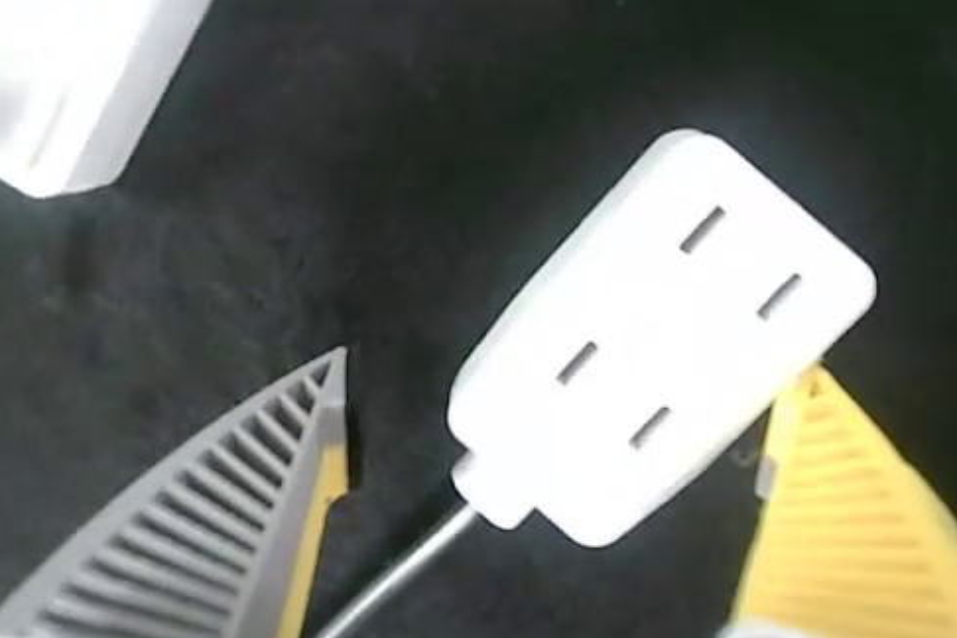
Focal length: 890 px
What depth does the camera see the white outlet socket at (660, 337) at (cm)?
11.1 centimetres
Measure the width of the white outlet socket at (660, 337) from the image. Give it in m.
0.032 metres
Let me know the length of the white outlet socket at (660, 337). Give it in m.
0.056 metres
